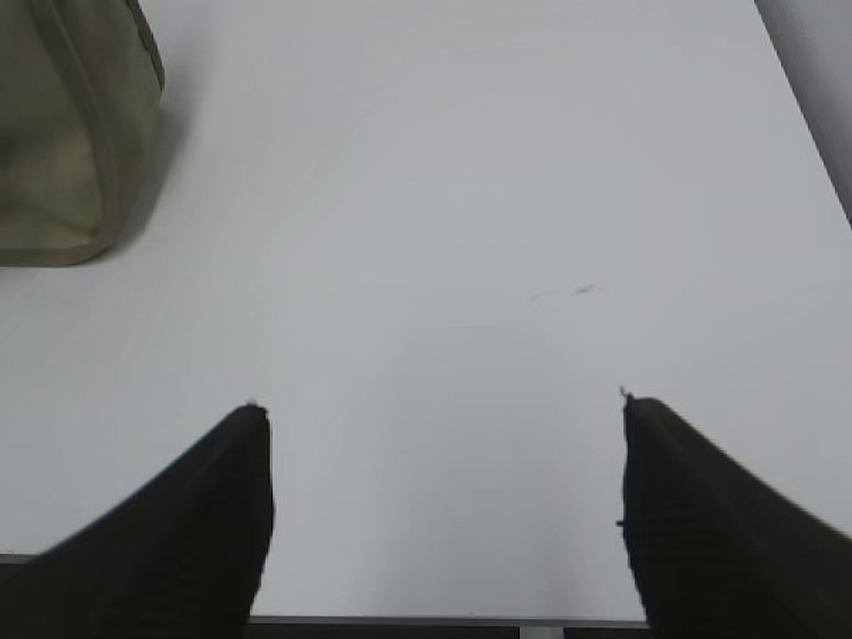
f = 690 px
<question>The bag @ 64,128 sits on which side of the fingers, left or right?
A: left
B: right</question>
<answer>A: left</answer>
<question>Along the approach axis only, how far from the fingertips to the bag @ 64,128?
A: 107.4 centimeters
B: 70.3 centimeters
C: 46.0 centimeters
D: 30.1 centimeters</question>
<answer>D: 30.1 centimeters</answer>
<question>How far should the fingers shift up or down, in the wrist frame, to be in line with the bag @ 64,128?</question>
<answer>up 0.7 centimeters</answer>
